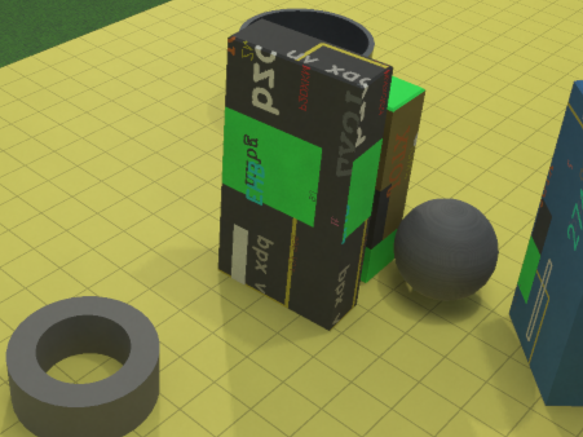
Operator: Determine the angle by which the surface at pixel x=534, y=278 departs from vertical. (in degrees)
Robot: 0°
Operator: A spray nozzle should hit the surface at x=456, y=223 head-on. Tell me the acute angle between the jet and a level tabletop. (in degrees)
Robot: 69°
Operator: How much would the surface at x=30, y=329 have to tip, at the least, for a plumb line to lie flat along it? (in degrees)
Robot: 90°
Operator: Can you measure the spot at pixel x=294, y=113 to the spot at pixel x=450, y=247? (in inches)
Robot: 3in
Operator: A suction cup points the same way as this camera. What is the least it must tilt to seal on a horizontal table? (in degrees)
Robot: 53°
